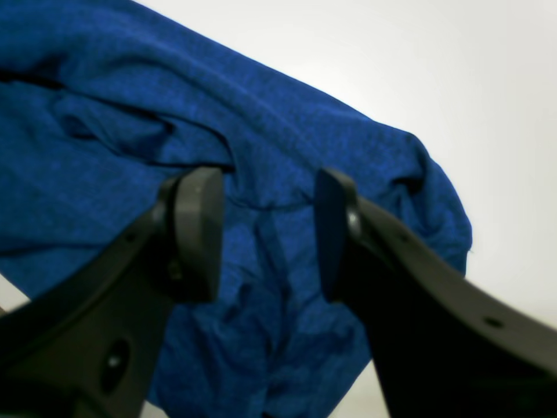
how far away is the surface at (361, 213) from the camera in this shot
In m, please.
0.09

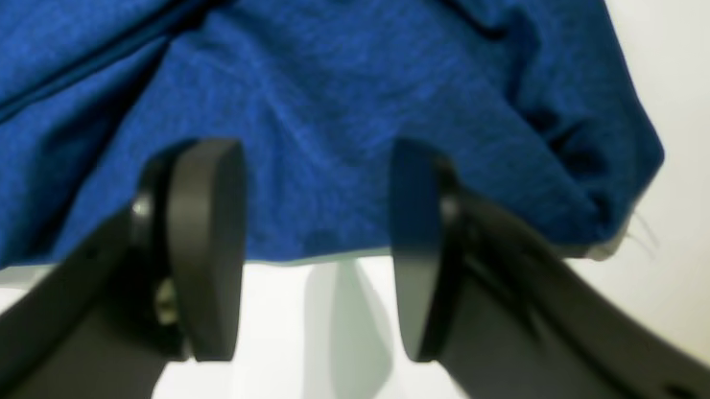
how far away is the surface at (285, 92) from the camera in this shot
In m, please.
0.17

